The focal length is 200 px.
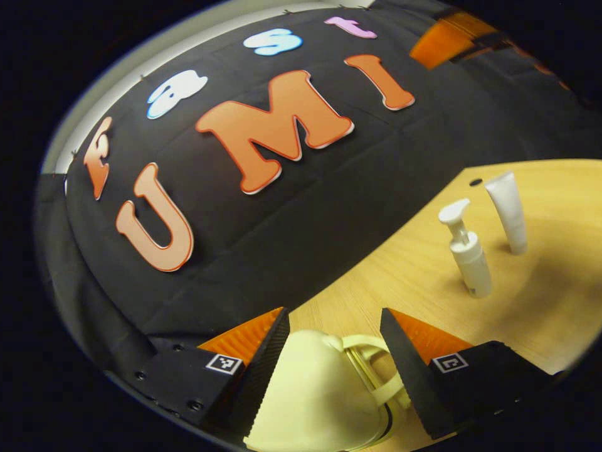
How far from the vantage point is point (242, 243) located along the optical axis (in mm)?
560

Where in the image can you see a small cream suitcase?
[308,402]

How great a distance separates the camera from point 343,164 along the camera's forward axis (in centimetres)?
55.5

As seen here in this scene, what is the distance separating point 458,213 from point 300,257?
1.519ft

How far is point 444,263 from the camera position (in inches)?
13.70

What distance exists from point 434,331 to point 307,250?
20.20 inches

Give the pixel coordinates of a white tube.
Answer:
(508, 209)

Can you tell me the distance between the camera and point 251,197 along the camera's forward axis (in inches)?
21.17

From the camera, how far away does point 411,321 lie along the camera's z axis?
0.333ft

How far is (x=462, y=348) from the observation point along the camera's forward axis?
5.8cm

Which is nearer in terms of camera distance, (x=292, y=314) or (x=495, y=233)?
(x=495, y=233)

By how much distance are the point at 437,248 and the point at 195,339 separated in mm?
907

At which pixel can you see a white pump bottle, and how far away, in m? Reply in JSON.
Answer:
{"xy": [469, 254], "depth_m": 0.198}

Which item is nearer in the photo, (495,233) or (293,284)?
(495,233)

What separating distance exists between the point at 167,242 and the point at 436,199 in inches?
36.78

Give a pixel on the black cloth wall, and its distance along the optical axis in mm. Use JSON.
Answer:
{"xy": [308, 238], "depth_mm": 586}

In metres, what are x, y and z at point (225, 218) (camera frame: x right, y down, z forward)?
(-0.214, -0.025, 0.539)

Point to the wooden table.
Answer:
(559, 301)

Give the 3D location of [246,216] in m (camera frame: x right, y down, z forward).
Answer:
(-0.153, -0.029, 0.547)

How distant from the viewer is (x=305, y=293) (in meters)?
0.624

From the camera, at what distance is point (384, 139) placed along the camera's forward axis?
1.782 feet

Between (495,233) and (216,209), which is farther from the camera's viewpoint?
(216,209)
